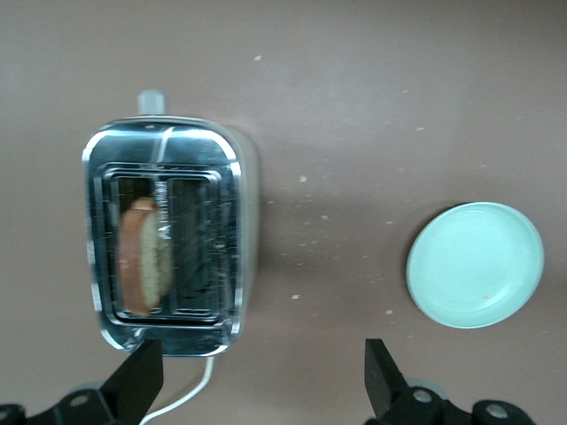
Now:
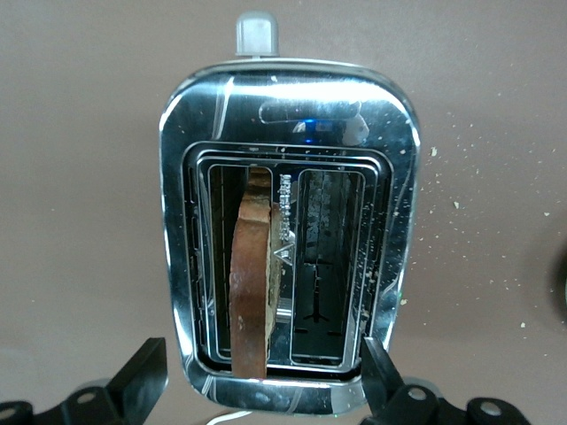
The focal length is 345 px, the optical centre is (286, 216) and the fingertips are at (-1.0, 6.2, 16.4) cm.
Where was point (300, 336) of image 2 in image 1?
[188, 300]
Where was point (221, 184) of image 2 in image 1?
[130, 192]
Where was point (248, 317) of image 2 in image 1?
[133, 268]
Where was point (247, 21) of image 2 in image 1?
[145, 95]
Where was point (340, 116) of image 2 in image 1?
[188, 147]
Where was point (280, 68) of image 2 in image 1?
[155, 121]
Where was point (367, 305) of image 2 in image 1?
[222, 268]
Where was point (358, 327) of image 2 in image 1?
[218, 284]
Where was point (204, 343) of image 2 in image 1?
[113, 302]
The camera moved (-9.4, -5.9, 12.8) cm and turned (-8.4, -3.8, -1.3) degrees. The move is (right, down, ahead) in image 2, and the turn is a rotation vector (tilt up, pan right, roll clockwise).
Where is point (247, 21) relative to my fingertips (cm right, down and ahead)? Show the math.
Match in image 1: (145, 95)
Lens distortion: small
Without the rotation = (145, 95) rotated by (8.4, 3.8, 1.3) degrees = (166, 35)
Shift in x = 166 - 247 = -81 px
Pixels from centre = 166 - 286 = -120 px
Depth = (focal length · move right - pixels from centre · move ahead) / shift = (345 · (-9.4) - (-120) · 12.8) / (-81) = (-3243 - (-1536)) / (-81) = -1707 / (-81) = 21.1 cm
Right of the camera = (x - centre x) · depth / focal length = (247 - 286) · 21.1 / 345 = -2.4 cm
Down from the camera = (y - centre y) · depth / focal length = (21 - 216) · 21.1 / 345 = -11.9 cm
Offset = (right, down, depth) - fingertips = (-2.4, -11.9, 21.1) - (-1.0, 6.2, 16.4) = (-1.4, -18.1, 4.7) cm
Between the fingers? no
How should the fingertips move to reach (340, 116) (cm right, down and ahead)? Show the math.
Match in image 1: (188, 147)
Lens distortion: small
Without the rotation = (188, 147) rotated by (8.4, 3.8, 1.3) degrees = (211, 92)
Shift in x = 211 - 340 = -129 px
Pixels from centre = 211 - 286 = -75 px
Depth = (focal length · move right - pixels from centre · move ahead) / shift = (345 · (-9.4) - (-75) · 12.8) / (-129) = (-3243 - (-960)) / (-129) = -2283 / (-129) = 17.7 cm
Right of the camera = (x - centre x) · depth / focal length = (340 - 286) · 17.7 / 345 = 2.8 cm
Down from the camera = (y - centre y) · depth / focal length = (116 - 216) · 17.7 / 345 = -5.1 cm
Offset = (right, down, depth) - fingertips = (2.8, -5.1, 17.7) - (-1.0, 6.2, 16.4) = (3.8, -11.3, 1.3) cm
Between the fingers? no
